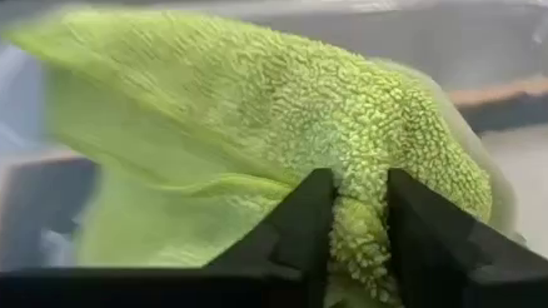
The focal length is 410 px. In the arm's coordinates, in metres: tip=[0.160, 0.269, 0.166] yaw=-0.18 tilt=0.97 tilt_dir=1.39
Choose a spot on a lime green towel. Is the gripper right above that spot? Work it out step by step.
Lime green towel: pixel (358, 247)
Spot straight below the gripper: (361, 189)
Error right in the picture ≈ -0.002 m
Error up in the picture ≈ -0.021 m
Picture right, in the arm's axes = (cos(yaw), sin(yaw)) = (cos(-0.18), sin(-0.18)) = (0.984, -0.179)
Picture up, in the arm's axes = (-sin(yaw), cos(yaw)) = (0.179, 0.984)
Move = error right × picture right + error up × picture up = -0.002 × (0.984, -0.179) + (-0.021) × (0.179, 0.984) = (-0.006, -0.020) m
New position = tip + move = (0.160, 0.269) + (-0.006, -0.020) = (0.154, 0.249) m
Distance to move = √((-0.006)² + (-0.020)²) = 0.021 m
Lined up (within 0.02 m)? 0.021 ≥ 0.02, so no
